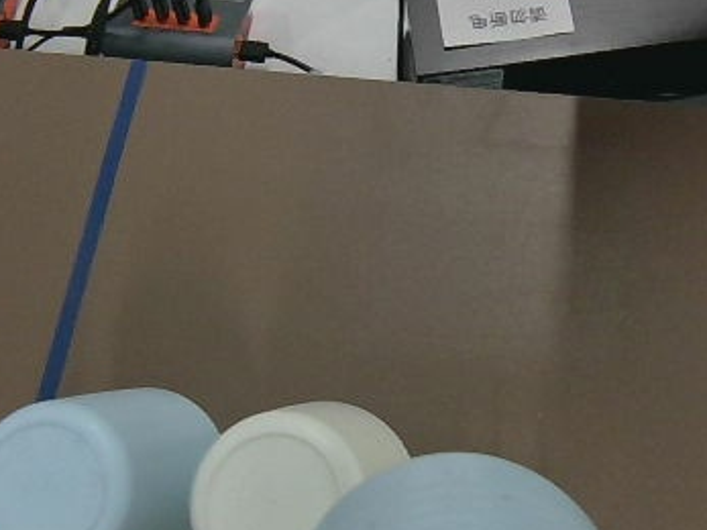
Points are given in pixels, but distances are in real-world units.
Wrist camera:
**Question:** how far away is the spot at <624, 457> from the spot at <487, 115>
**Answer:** About 8 in

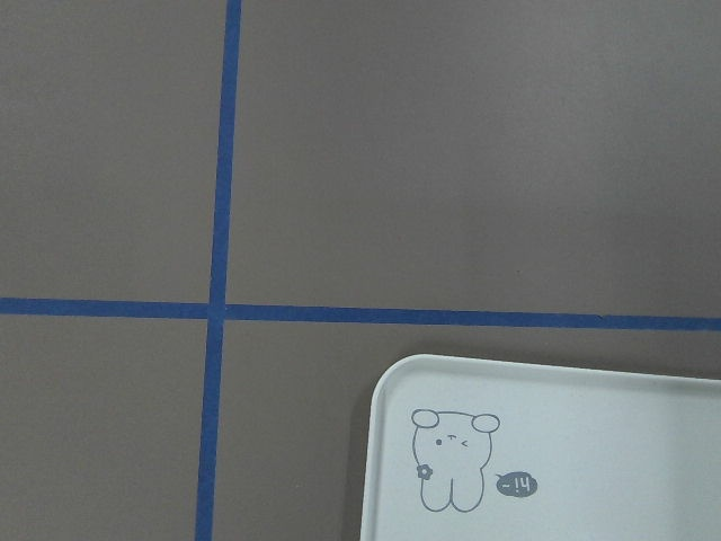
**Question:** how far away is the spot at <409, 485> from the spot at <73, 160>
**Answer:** About 12 in

